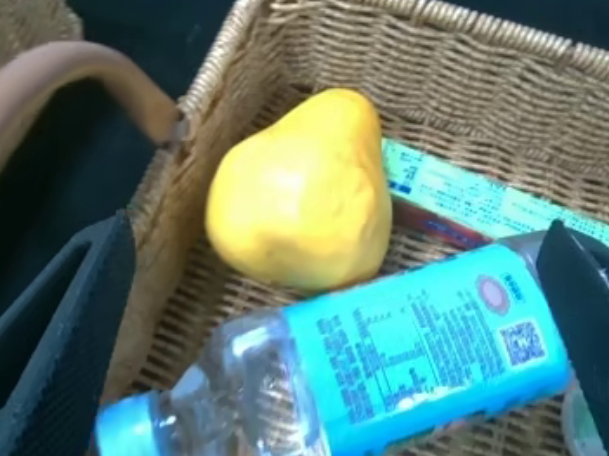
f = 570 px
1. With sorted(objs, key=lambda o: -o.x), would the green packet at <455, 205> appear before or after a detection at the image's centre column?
before
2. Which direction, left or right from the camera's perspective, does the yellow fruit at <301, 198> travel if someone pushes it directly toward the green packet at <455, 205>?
right
